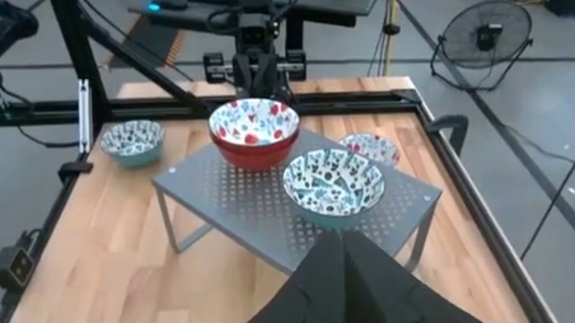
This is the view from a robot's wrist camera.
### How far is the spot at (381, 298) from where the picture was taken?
~6.9 cm.

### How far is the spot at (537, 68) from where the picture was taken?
~305.5 cm.

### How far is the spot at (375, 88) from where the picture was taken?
~105.7 cm.

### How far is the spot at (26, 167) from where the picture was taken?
~215.2 cm.

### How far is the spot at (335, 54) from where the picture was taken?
~318.5 cm.

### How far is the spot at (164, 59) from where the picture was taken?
~308.4 cm.

